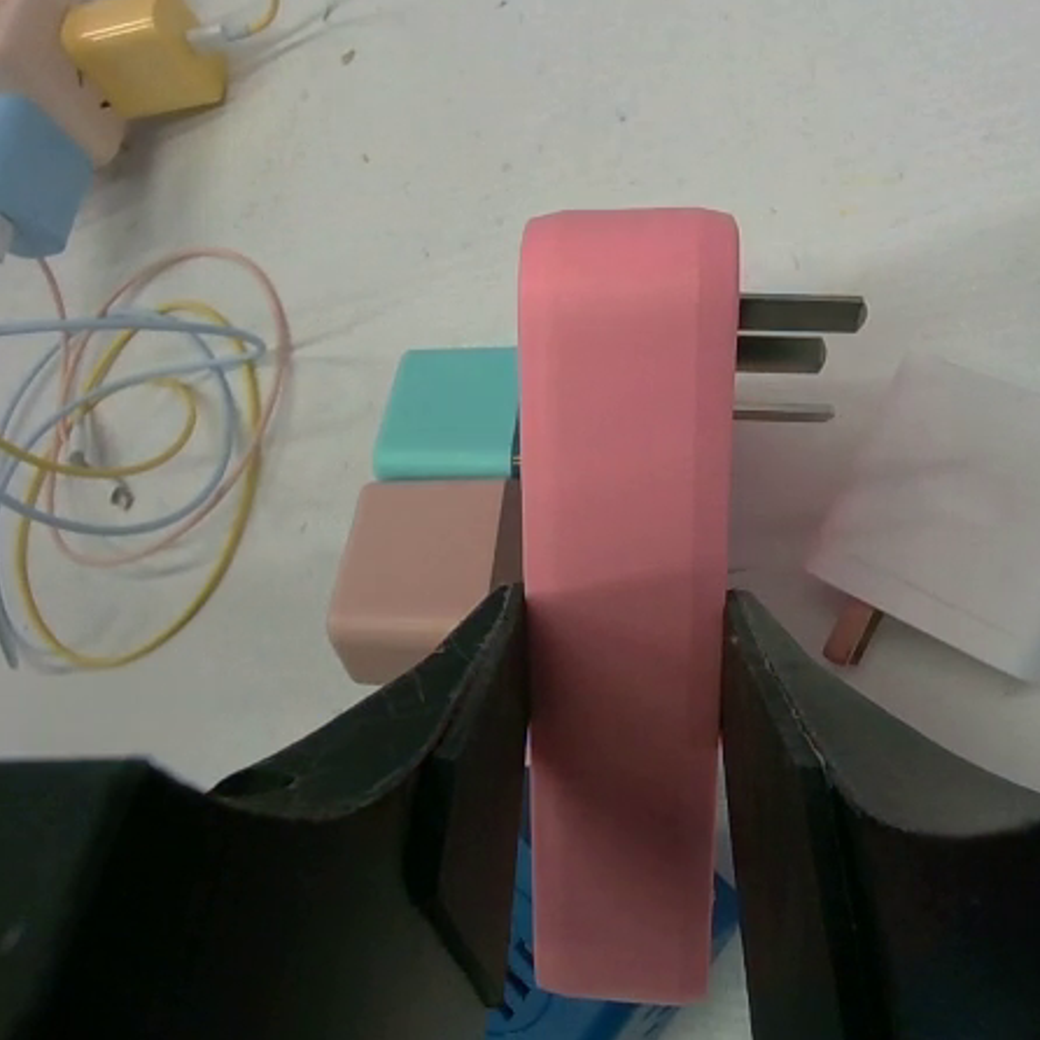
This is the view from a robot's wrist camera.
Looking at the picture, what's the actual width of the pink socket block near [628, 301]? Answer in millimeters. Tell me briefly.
The real width of the pink socket block near [628, 301] is roughly 28 millimeters.
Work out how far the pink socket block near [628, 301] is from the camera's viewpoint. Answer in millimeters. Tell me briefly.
Along the camera's viewing axis, the pink socket block near [628, 301] is 121 millimeters out.
